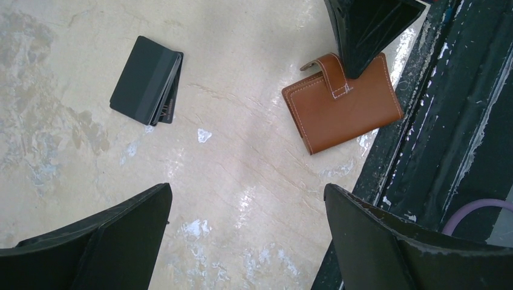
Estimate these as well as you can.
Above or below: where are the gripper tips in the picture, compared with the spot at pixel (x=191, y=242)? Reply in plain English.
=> The gripper tips appear above the spot at pixel (x=191, y=242) in the picture.
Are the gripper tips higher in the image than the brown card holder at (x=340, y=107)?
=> No.
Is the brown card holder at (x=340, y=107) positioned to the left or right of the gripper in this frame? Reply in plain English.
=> The brown card holder is positioned to the gripper's right.
